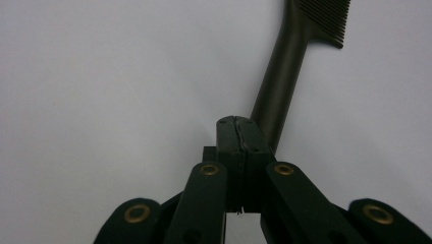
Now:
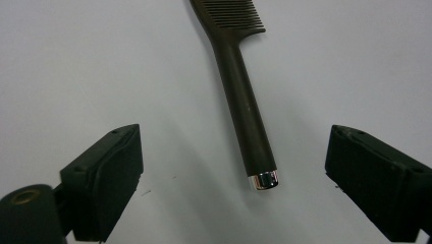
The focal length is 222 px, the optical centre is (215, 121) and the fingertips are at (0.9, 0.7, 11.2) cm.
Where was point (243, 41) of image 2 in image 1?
[315, 42]
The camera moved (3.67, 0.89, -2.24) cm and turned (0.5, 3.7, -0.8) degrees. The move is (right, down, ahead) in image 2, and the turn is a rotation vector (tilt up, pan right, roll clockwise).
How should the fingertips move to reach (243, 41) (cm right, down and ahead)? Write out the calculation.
Match in image 1: (315, 42)
Lens distortion: small
With the camera's turn undone = (315, 42) rotated by (-0.5, -3.7, 0.8) degrees = (299, 47)
Shift in x = 299 - 243 = 56 px
Pixels from centre = 299 - 215 = 84 px
Depth = (focal length × move right - pixels from centre × move ahead) / shift = (222 × 3.67 - 84 × (-2.24)) / 56 = (814.74 - (-188.16)) / 56 = 1002.9 / 56 = 17.9 cm
Right of the camera = (x - centre x) × depth / focal length = (243 - 215) × 17.9 / 222 = 2.3 cm
Down from the camera = (y - centre y) × depth / focal length = (41 - 121) × 17.9 / 222 = -6.5 cm
From the fingertips = (right, down, depth) - fingertips = (2.3, -6.5, 17.9) - (0.9, 0.7, 11.2) = (1.4, -7.2, 6.7) cm
Between the fingers? no
